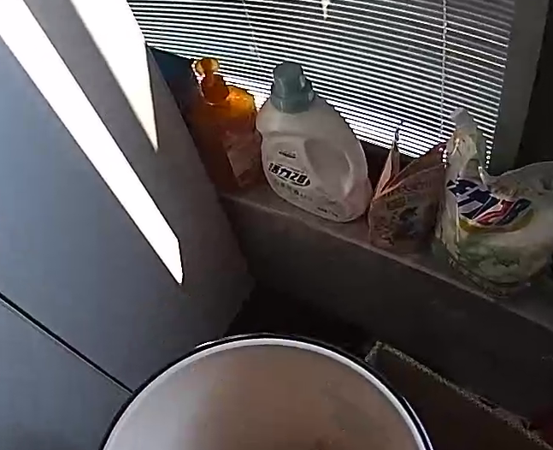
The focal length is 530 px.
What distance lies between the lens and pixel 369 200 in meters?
0.753

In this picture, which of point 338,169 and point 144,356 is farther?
point 144,356

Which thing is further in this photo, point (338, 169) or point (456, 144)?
point (338, 169)

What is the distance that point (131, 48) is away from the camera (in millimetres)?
573

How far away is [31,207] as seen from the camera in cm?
51.6

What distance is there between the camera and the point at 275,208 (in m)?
0.822

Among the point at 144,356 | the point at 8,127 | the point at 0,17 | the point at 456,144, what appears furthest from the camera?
the point at 144,356

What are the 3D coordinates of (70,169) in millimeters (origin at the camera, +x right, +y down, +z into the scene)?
(-223, -69, 551)

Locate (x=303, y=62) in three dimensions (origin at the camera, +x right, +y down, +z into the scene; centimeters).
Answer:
(4.1, -23.1, 71.6)

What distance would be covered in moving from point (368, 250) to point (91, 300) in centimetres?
39.7

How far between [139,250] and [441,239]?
407 mm

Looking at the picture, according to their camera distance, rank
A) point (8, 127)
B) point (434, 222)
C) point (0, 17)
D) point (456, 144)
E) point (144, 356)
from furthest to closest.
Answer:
point (144, 356) > point (434, 222) > point (456, 144) > point (8, 127) > point (0, 17)

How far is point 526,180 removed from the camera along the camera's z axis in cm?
54.6

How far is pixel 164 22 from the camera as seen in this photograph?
770 mm

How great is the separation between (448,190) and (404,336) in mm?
394

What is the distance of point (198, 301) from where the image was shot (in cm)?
89.2

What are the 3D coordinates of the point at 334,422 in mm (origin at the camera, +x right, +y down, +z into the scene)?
(54, 175, 447)

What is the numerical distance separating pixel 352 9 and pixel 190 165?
31.6 centimetres

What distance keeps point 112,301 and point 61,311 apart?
0.315ft

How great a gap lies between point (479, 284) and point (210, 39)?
515 millimetres

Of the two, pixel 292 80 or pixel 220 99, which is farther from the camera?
pixel 220 99

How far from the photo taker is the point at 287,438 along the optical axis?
0.497 metres

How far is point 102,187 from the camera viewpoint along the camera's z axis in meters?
0.606
